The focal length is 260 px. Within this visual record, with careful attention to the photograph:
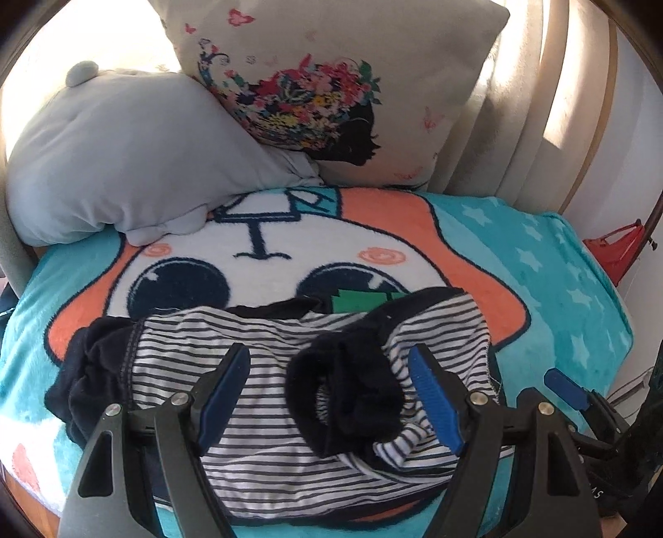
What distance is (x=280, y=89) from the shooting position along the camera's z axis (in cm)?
19.5

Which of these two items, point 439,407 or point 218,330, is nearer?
point 439,407

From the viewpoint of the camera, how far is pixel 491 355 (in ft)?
0.488

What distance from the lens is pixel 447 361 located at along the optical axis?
0.500ft

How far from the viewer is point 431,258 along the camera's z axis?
0.264 meters

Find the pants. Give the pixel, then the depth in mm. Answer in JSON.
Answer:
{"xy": [265, 373], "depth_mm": 146}

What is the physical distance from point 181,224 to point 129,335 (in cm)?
15.2

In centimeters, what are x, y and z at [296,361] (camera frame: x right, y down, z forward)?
(-1.7, 4.5, 13.0)

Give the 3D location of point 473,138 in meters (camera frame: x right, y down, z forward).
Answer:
(0.252, -0.243, 0.345)

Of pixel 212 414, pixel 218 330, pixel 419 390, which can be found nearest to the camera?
pixel 212 414

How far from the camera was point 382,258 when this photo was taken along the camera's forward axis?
0.832ft

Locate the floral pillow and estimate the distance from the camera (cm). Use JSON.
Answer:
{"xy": [332, 87], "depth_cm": 19.6}

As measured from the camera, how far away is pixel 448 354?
6.07 inches

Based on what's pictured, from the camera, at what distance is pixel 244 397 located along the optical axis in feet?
0.447

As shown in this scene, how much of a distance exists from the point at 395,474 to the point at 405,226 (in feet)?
0.853

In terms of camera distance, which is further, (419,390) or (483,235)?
(483,235)

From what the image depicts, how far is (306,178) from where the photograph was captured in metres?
0.328

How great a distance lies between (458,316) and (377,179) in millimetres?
247

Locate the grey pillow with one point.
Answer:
[124, 157]

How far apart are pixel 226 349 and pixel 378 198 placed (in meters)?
0.272
